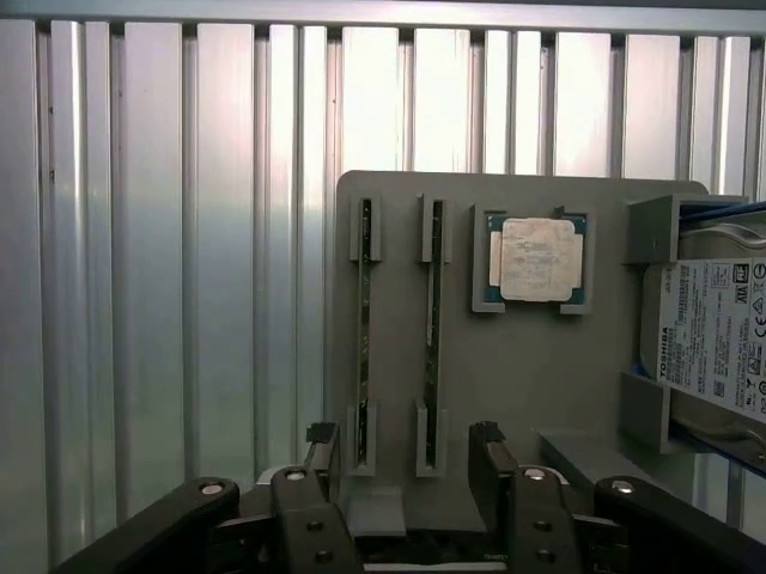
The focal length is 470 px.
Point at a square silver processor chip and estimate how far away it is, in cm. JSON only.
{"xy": [541, 250], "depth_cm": 24.6}
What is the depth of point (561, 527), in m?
0.082
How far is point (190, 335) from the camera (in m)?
0.265
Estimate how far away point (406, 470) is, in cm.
26.2
